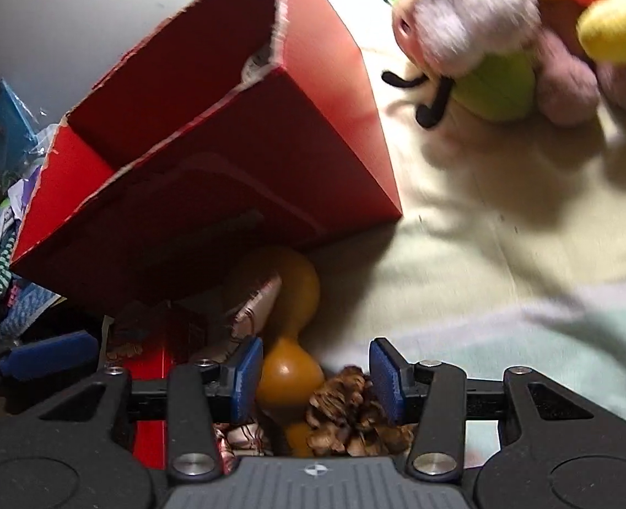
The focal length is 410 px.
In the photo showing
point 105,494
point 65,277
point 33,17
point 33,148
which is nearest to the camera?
point 105,494

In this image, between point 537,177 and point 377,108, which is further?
point 377,108

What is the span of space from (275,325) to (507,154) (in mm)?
173

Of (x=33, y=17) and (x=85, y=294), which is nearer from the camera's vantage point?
(x=85, y=294)

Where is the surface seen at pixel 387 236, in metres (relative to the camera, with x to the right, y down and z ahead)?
(0.046, -0.011, 0.254)

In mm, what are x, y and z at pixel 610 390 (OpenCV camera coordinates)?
(139, 65, 148)

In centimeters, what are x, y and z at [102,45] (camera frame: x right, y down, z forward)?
(-43.1, -42.3, 68.1)

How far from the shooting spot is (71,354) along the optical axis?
187 mm

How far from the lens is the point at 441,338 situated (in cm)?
20.9

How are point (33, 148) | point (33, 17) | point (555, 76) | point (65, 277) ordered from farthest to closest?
1. point (33, 148)
2. point (33, 17)
3. point (65, 277)
4. point (555, 76)

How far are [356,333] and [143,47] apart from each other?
30.7 cm

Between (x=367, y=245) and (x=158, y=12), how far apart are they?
0.67 m

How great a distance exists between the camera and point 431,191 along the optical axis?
9.73 inches

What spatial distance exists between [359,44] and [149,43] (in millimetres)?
197

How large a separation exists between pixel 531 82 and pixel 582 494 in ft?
0.75

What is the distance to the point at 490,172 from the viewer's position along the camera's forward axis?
0.23 metres

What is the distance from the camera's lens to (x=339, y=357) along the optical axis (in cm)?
23.6

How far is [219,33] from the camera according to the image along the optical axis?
31.8 centimetres

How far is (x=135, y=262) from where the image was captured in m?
0.28

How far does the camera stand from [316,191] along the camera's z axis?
224mm

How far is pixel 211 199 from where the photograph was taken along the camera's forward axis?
0.22 m

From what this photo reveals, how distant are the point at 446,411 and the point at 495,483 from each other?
0.077 feet

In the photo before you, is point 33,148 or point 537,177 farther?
point 33,148
